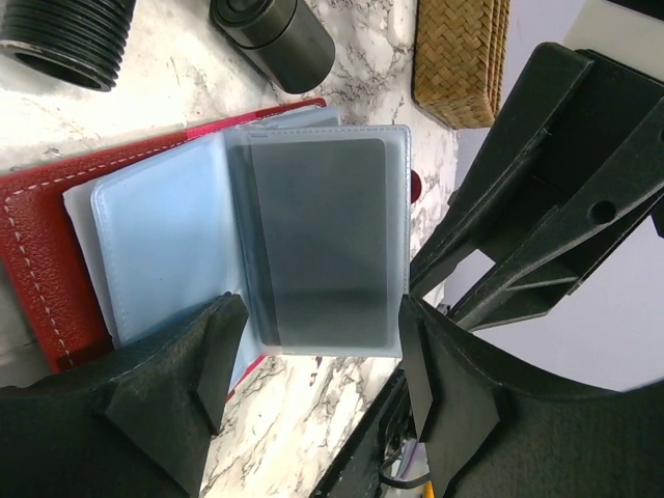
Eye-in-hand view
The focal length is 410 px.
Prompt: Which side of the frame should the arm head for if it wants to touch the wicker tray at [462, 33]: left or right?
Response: Right.

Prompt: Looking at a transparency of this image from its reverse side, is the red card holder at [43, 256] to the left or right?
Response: Right.

